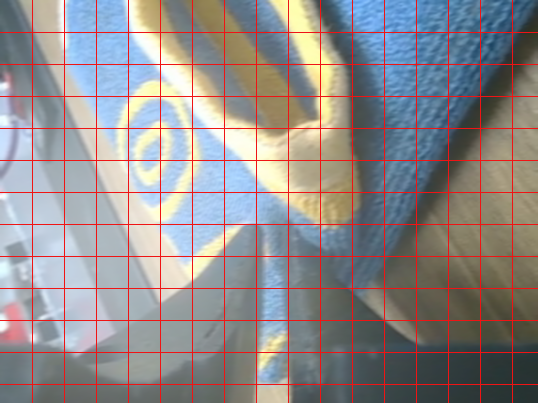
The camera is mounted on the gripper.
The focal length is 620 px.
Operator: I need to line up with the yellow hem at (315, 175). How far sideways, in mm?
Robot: Right 9 mm
